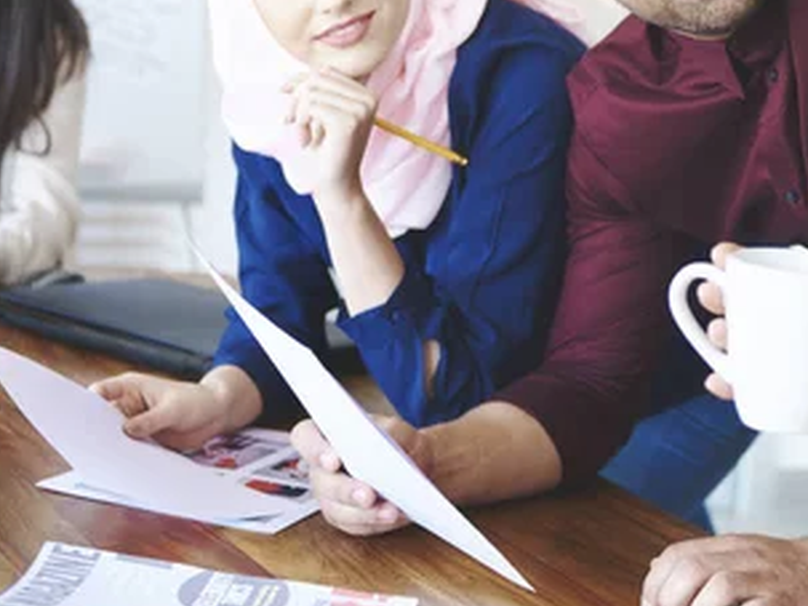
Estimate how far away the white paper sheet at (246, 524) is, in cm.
125.6
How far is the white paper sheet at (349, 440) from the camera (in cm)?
116.9
